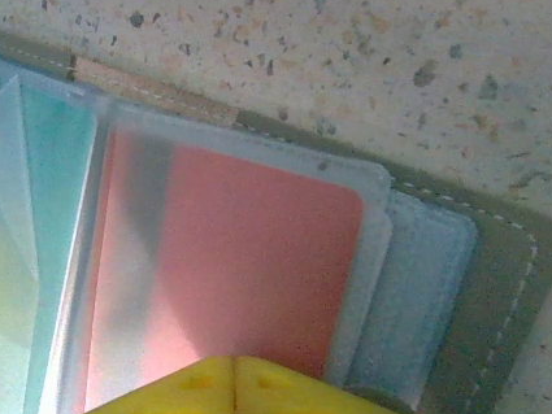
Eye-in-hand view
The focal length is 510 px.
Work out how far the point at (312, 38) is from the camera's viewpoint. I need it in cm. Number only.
9.2
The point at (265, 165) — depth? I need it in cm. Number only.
9.4
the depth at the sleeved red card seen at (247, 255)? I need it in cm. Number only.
9.6
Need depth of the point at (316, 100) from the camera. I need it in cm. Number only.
9.3
